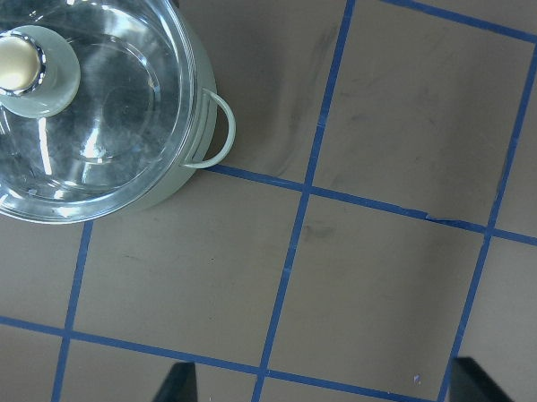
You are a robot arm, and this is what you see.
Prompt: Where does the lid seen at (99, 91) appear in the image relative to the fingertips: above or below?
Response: above

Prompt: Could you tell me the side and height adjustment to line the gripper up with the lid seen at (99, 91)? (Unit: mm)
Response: left 192, then up 153

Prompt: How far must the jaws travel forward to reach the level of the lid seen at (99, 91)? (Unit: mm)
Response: 246

